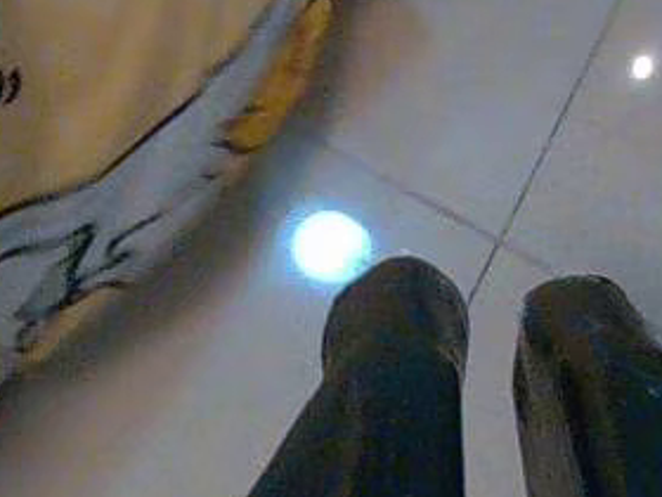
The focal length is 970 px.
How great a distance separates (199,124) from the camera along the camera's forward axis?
0.52 m

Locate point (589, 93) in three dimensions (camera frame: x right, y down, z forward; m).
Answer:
(0.245, -0.146, 0.884)

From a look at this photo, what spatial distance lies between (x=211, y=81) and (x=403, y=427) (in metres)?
0.46

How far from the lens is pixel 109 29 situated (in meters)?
0.41

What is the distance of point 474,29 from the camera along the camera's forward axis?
89.7 cm

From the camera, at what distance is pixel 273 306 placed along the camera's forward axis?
76.6 cm

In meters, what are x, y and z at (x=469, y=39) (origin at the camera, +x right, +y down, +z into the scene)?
(0.131, -0.197, 0.891)

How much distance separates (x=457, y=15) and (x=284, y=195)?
256 mm

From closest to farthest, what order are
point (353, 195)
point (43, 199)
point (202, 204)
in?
point (43, 199)
point (202, 204)
point (353, 195)

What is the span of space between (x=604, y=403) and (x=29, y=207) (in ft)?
1.33

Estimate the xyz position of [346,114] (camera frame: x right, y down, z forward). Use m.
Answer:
(0.014, -0.117, 0.842)

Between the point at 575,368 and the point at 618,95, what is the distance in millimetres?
863

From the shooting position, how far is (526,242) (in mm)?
817

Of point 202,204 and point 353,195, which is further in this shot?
point 353,195

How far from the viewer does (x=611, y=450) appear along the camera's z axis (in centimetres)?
6.7

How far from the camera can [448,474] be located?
6.8 cm

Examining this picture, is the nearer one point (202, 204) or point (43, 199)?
point (43, 199)

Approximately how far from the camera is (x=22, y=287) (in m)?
0.49

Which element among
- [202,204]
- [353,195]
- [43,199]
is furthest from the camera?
[353,195]

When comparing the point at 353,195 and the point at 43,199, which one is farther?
the point at 353,195

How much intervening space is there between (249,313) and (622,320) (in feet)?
2.24

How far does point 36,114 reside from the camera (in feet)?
1.34

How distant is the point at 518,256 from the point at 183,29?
438 millimetres
